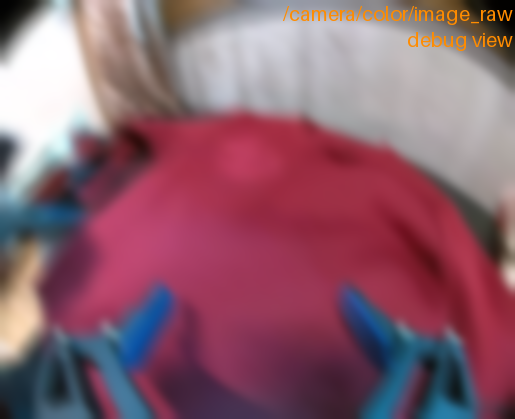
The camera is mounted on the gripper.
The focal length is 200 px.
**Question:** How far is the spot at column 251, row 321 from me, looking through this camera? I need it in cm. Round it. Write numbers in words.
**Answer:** eleven centimetres

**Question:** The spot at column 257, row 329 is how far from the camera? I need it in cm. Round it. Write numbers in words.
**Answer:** eleven centimetres

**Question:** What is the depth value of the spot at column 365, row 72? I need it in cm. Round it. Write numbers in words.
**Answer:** twenty-seven centimetres

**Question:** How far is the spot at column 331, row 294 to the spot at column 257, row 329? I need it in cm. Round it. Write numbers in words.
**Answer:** five centimetres

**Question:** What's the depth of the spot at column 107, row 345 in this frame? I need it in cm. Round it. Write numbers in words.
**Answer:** five centimetres

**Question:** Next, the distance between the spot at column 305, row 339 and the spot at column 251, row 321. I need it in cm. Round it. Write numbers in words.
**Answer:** four centimetres

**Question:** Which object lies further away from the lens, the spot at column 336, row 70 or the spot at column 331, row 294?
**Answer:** the spot at column 336, row 70

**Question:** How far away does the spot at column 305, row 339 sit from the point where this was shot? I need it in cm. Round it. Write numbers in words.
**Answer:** ten centimetres

